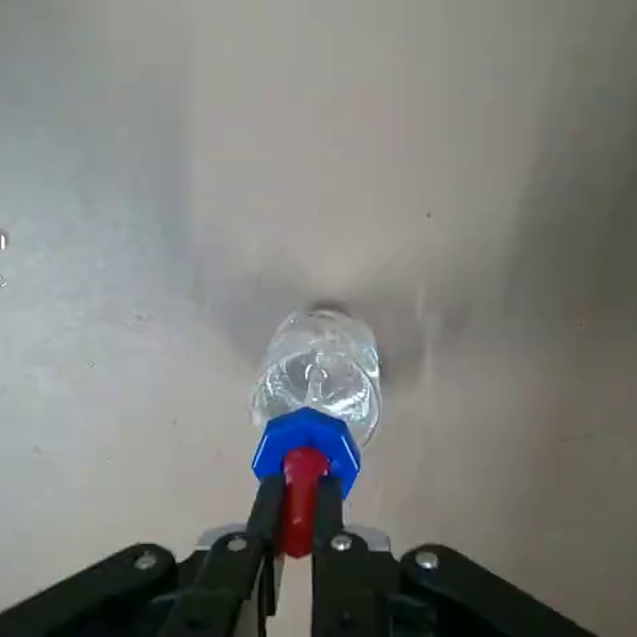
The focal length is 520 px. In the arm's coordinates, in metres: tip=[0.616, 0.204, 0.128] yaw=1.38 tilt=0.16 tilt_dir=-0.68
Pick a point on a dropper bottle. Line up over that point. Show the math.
Dropper bottle: pixel (313, 386)
Spot straight below the gripper: (333, 366)
Offset right in the picture ≈ -0.001 m
Offset up in the picture ≈ 0.018 m, ignoring height (the point only appears below the landing spot because of the viewpoint)
Picture right, in the arm's axes = (cos(yaw), sin(yaw)) = (cos(1.38), sin(1.38)) = (0.190, 0.982)
Picture up, in the arm's axes = (-sin(yaw), cos(yaw)) = (-0.982, 0.190)
Move = offset right × picture right + offset up × picture up = -0.001 × (0.190, 0.982) + 0.018 × (-0.982, 0.190) = (-0.018, 0.002) m
New position = tip + move = (0.616, 0.204) + (-0.018, 0.002) = (0.598, 0.206) m
Distance to move = √((-0.018)² + 0.002²) = 0.018 m
Lined up already (within 0.02 m)? 0.018 < 0.02, so yes
